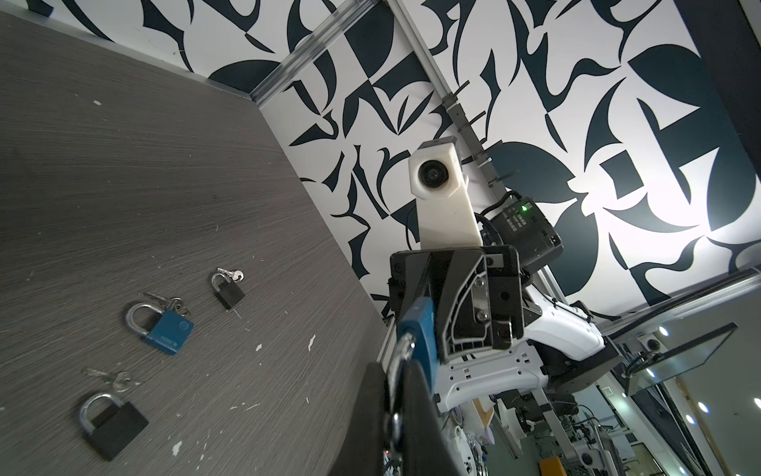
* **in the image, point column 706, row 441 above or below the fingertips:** below
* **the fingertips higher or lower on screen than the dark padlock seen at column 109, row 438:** higher
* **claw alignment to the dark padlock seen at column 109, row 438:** 240 millimetres to the left, 167 millimetres down
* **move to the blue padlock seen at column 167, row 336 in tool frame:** 245 millimetres to the left, 146 millimetres down, 156 millimetres forward
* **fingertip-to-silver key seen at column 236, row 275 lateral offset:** 238 millimetres to the left
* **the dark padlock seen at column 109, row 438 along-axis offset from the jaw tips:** 70 millimetres
